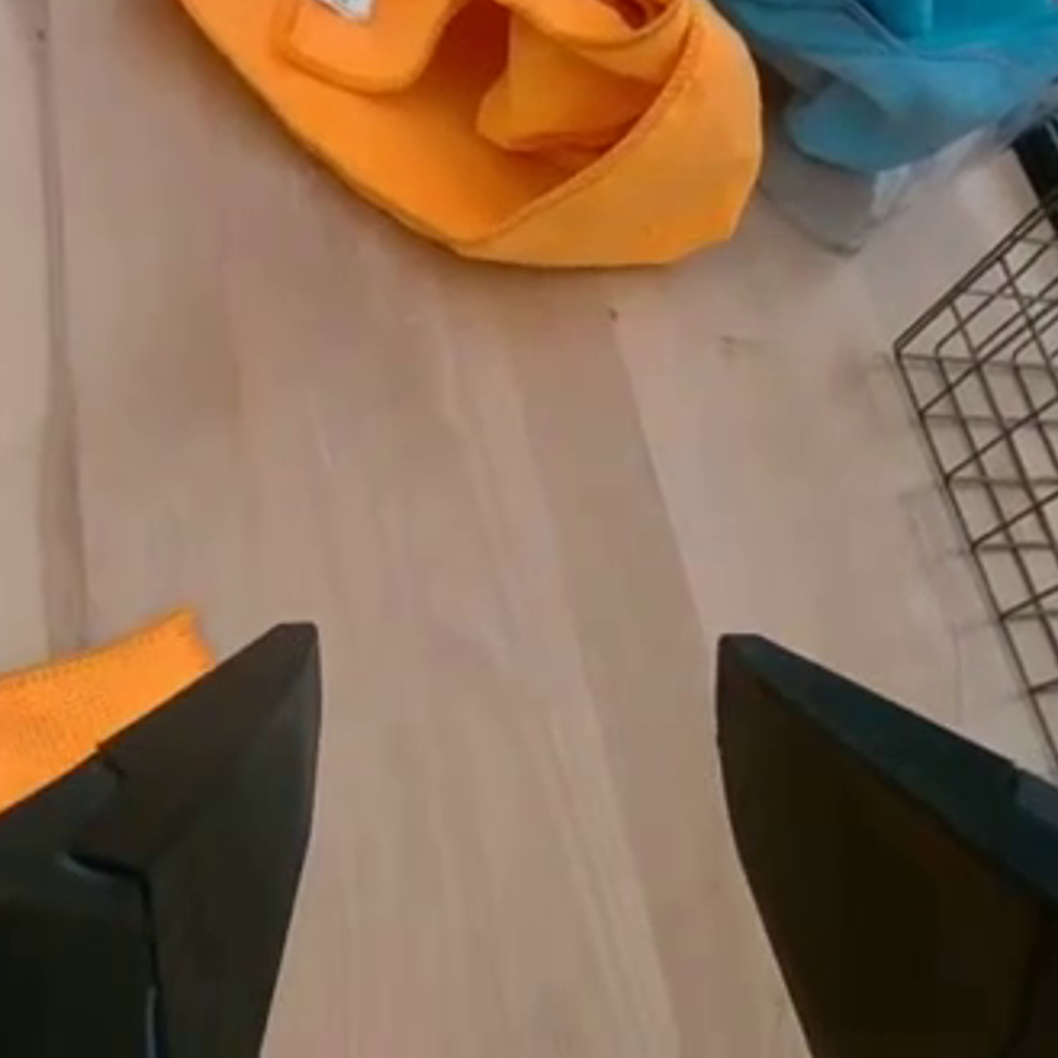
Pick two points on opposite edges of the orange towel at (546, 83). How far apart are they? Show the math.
Actual size ≈ 16.4 cm
Edge pixels: (249, 83), (754, 83)
Size in the image = 754 - 249 = 505 px
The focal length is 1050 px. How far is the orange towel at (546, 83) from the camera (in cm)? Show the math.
Depth = focal length × actual size / size in the image = 1050 × 16.4 / 505 = 34.1 cm
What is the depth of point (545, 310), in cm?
36.0
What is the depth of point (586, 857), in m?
0.278
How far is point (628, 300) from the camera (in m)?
0.380
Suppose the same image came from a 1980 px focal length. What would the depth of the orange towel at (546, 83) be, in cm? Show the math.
Depth = focal length × actual size / size in the image = 1980 × 16.4 / 505 = 64.3 cm
